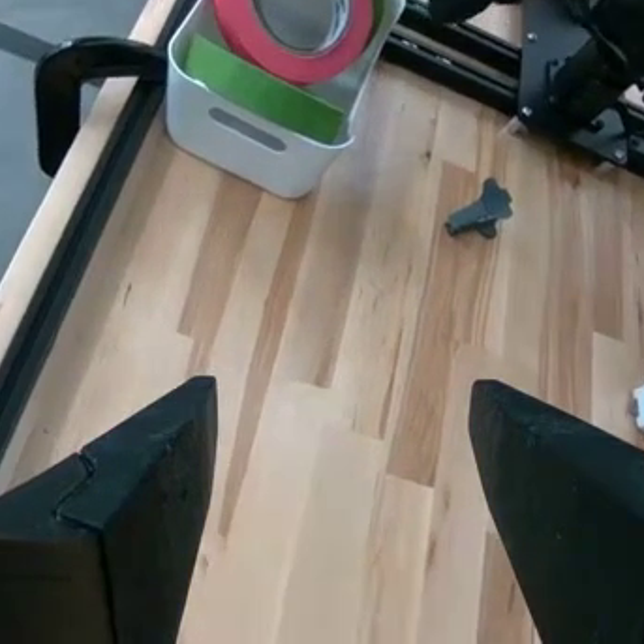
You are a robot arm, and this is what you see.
[INFO] TCP correction for the white bin located at (261, 147): 40 mm left, 18 mm up
[INFO] fingertips to the white bin located at (261, 147) along approach axis: 359 mm
